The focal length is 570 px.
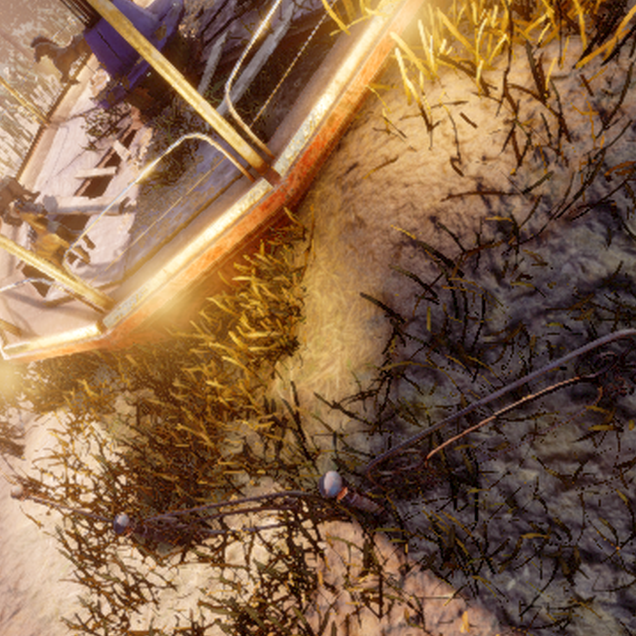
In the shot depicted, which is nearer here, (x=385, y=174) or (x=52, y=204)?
(x=385, y=174)

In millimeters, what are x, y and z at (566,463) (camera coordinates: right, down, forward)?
(1385, 835, 3258)

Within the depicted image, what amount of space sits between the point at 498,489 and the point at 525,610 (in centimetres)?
66

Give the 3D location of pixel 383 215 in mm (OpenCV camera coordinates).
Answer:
(463, -737, 4368)

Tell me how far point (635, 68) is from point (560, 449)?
235cm

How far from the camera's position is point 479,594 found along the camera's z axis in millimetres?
3151

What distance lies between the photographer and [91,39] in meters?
6.76

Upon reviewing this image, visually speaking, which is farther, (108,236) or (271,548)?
(108,236)

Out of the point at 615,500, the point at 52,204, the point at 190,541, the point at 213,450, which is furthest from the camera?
the point at 52,204

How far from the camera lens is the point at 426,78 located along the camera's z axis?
15.6 feet

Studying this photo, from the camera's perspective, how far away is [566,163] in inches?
142

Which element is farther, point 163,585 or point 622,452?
point 163,585

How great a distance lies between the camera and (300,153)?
447 cm

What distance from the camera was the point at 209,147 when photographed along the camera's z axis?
5.73 meters

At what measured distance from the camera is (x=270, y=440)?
15.6ft

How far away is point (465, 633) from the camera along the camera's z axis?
308cm

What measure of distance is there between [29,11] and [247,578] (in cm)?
2807

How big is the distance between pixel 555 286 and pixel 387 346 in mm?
1128

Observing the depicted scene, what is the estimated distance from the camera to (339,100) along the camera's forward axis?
4501 mm

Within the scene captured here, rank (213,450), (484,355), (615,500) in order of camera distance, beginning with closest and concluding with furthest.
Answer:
(615,500) → (484,355) → (213,450)

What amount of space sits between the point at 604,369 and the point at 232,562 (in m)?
2.98

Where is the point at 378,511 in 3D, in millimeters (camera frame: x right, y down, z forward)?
(379, 1257, 3591)

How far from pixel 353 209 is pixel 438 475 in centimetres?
219
